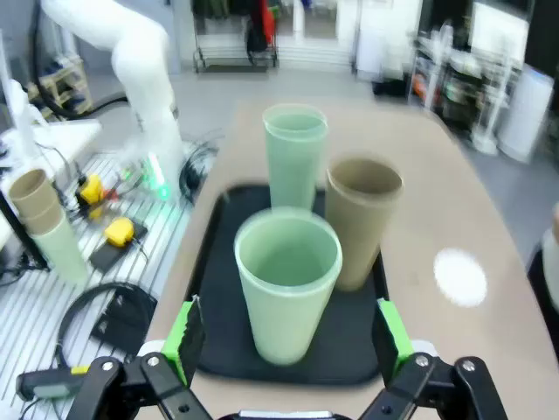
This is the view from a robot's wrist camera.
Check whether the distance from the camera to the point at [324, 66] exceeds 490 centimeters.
no

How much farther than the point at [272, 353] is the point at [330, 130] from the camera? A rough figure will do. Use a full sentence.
The range offset of the point at [330, 130] beyond the point at [272, 353] is 41 centimeters.

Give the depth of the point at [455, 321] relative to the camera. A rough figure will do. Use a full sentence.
From the look of it, the point at [455, 321] is 38 centimeters from the camera.

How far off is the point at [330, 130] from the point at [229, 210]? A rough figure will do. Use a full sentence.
The straight-line distance between the point at [229, 210] and the point at [330, 130] is 35 centimeters.

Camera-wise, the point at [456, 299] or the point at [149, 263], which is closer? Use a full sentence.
Comparing the point at [456, 299] with the point at [149, 263], the nearer to the camera is the point at [456, 299].

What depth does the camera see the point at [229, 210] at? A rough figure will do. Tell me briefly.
The scene depth at the point at [229, 210] is 53 centimeters.

